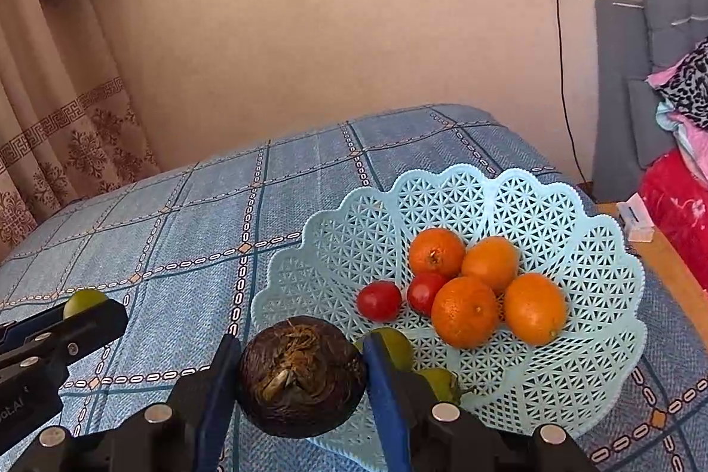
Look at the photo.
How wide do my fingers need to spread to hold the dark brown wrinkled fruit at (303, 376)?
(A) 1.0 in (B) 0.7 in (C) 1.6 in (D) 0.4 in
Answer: (C)
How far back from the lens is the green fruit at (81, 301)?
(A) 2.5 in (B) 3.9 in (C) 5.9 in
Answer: (C)
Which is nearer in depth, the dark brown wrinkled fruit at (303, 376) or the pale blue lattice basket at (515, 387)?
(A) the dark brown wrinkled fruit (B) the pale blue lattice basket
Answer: (A)
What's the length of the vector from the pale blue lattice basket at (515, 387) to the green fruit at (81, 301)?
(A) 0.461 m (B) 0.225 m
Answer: (B)
